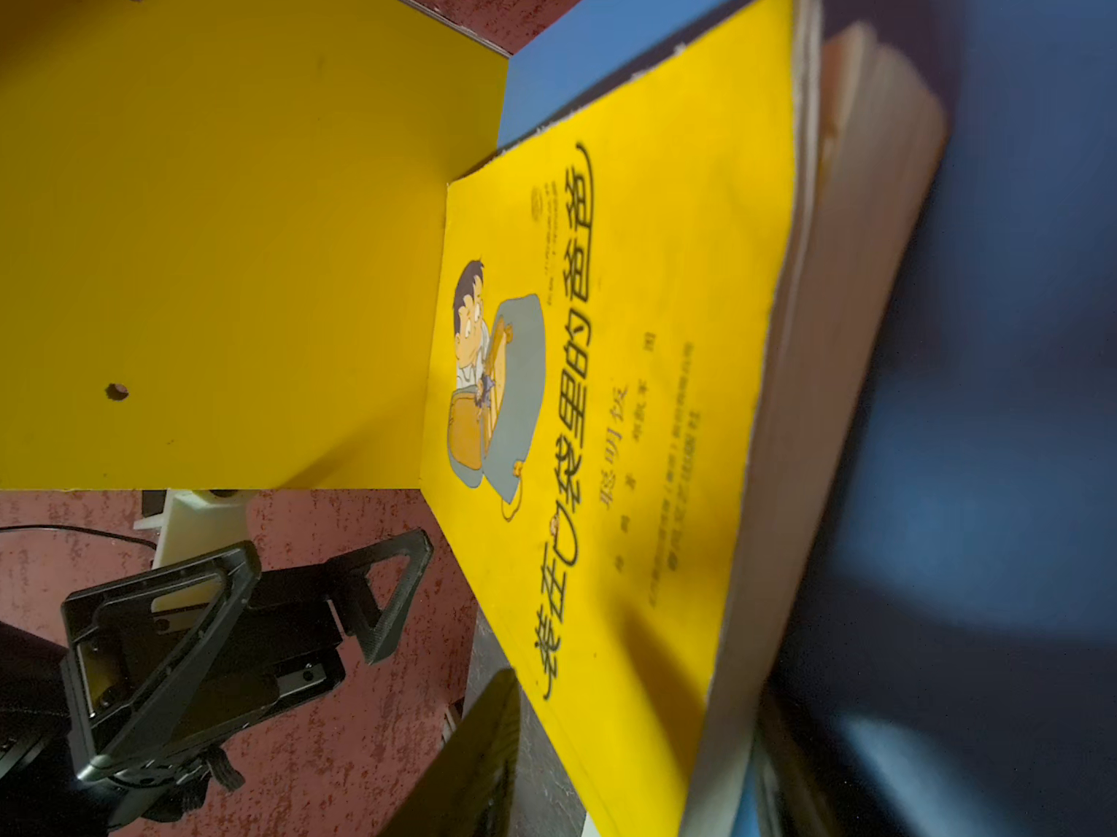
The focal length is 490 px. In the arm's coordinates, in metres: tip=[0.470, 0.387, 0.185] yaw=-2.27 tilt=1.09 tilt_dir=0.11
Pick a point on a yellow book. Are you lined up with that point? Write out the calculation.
Yellow book: at (648, 364)
Spot straight below the gripper: (634, 697)
Gap right in the picture: about 0.015 m
Gap up in the picture: about 0.058 m
Picture right, in the arm's axes = (cos(yaw), sin(yaw)) = (cos(-2.27), sin(-2.27)) = (-0.644, -0.765)
Picture up, in the arm's axes = (-sin(yaw), cos(yaw)) = (0.765, -0.644)
Move = gap right * picture right + gap up * picture up = 0.015 * (-0.644, -0.765) + 0.058 * (0.765, -0.644) = (0.035, -0.049) m
Target = tip + move = (0.470, 0.387) + (0.035, -0.049) = (0.505, 0.338) m
Length of the move = sqrt(0.035^2 + (-0.049)^2) = 0.060 m
Lined up (within 0.02 m)? 0.060 >= 0.02, so no
